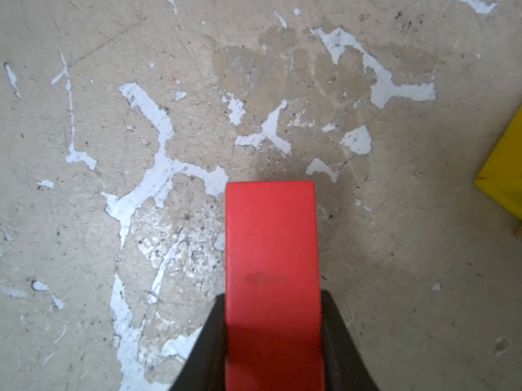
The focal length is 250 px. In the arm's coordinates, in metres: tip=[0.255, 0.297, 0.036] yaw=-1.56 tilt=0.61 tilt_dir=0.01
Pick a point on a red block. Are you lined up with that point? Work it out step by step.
Red block: pixel (270, 234)
Where the gripper would land if it went straight down: (263, 310)
Gap right in the picture ≈ 0.002 m
Gap up in the picture ≈ 0.028 m
Picture right, in the arm's axes = (cos(yaw), sin(yaw)) = (cos(-1.56), sin(-1.56)) = (0.011, -1.000)
Picture up, in the arm's axes = (-sin(yaw), cos(yaw)) = (1.000, 0.011)
Move = gap right * picture right + gap up * picture up = 0.002 * (0.011, -1.000) + 0.028 * (1.000, 0.011) = (0.028, -0.002) m
Target = tip + move = (0.255, 0.297) + (0.028, -0.002) = (0.283, 0.295) m
Distance to move = sqrt(0.028^2 + (-0.002)^2) = 0.028 m
Lined up (within 0.02 m)? 0.028 >= 0.02, so no
